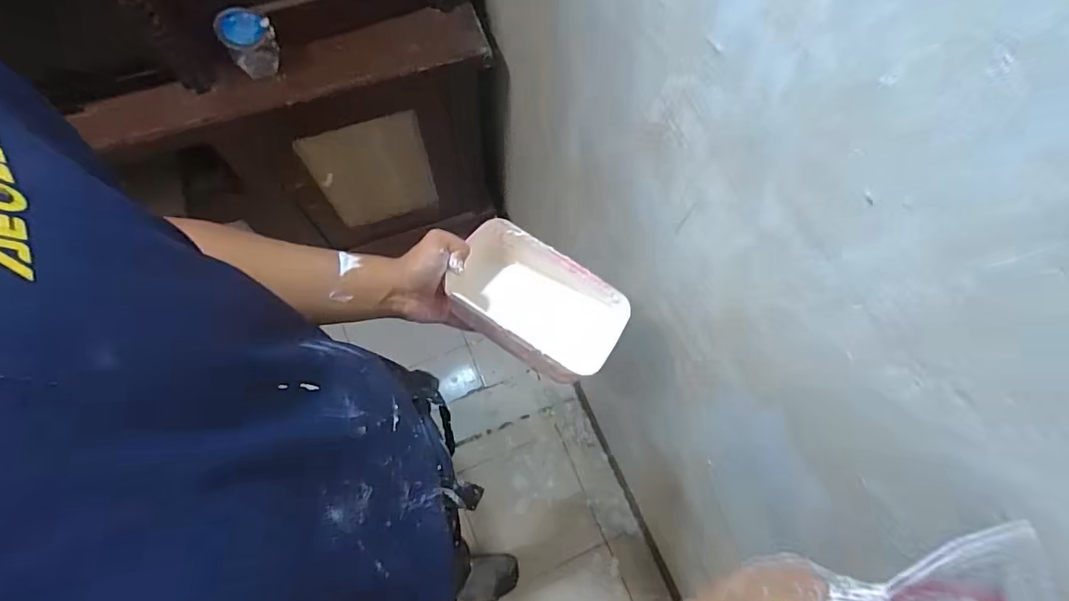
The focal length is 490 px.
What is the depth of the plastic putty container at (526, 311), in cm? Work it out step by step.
Edge pixels: (465, 241), (620, 337)
True size ~ 19.6 cm
Apparent size = sqrt((620 - 465)**2 + (337 - 241)**2) = 182 px
Depth = focal length * true size / apparent size = 490 * 19.6 / 182 = 52.8 cm
